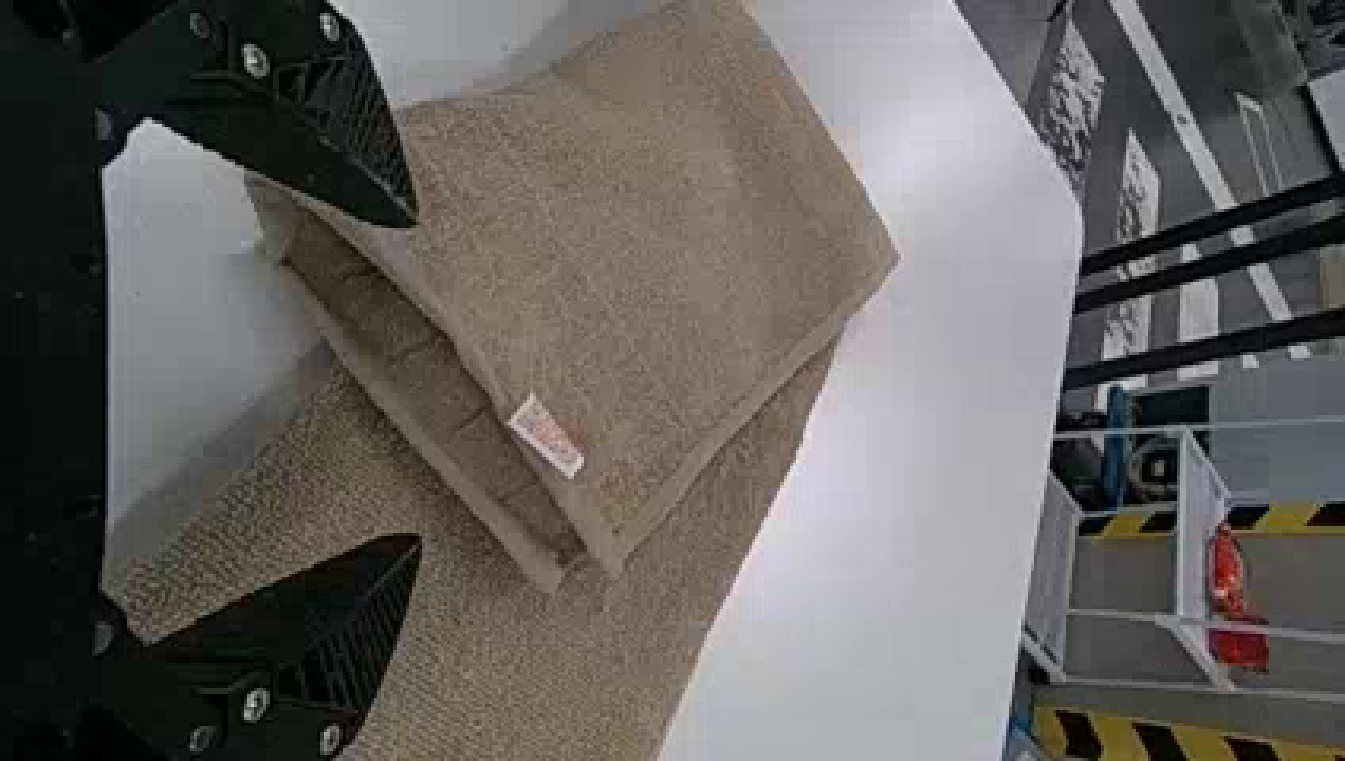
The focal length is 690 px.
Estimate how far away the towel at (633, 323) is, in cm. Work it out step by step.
True span: about 15.4 cm
Edges: (488, 96), (716, 451)
Apparent span = sqrt((716 - 488)^2 + (451 - 96)^2) = 422 px
Depth = focal length * true span / apparent span = 690 * 15.4 / 422 = 25.2 cm
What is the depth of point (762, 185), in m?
0.315
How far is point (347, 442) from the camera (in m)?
0.197
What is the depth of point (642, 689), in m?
0.238
